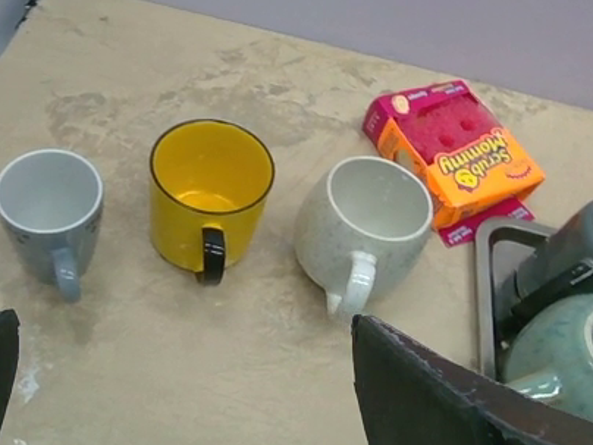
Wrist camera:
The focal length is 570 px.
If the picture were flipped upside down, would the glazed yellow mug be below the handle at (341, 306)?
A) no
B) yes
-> B) yes
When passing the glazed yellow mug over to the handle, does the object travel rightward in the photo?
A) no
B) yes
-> B) yes
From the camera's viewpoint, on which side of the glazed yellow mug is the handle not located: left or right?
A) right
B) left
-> B) left
